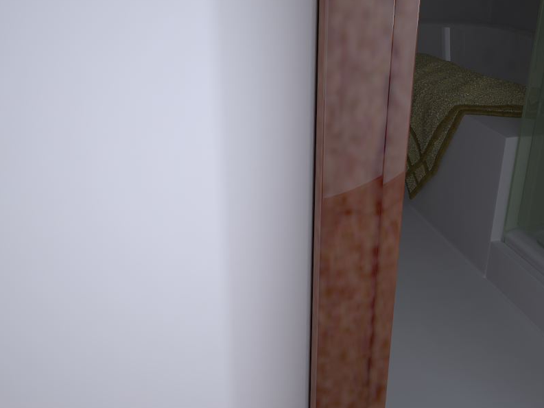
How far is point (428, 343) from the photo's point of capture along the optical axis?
159cm

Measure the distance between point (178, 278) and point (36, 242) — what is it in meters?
0.13

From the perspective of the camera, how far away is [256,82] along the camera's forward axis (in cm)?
53

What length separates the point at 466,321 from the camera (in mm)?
1668

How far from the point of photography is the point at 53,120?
0.50m

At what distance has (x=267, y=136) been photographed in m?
0.55

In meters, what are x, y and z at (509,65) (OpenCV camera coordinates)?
(1.17, -0.68, 2.98)

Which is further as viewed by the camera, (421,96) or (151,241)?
(421,96)

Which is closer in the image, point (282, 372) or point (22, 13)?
point (22, 13)

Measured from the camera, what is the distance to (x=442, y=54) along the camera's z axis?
3226 millimetres

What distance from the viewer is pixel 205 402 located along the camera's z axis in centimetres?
66

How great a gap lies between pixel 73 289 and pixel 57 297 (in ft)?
0.05

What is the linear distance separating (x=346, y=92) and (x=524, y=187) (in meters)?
1.39

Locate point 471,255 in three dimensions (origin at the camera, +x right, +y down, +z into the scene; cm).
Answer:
(63, 16, 192)

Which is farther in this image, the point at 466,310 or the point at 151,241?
the point at 466,310

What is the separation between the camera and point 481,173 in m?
1.81

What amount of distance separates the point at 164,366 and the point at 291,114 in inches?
11.4

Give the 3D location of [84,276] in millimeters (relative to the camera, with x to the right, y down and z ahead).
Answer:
(-173, 67, 564)

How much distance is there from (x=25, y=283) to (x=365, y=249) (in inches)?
12.3

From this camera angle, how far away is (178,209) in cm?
56

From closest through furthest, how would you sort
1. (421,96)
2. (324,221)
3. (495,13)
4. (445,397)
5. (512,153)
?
1. (324,221)
2. (445,397)
3. (512,153)
4. (421,96)
5. (495,13)

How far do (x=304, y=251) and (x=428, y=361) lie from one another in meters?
1.04

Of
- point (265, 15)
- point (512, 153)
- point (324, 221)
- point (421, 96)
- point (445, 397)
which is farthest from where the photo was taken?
point (421, 96)
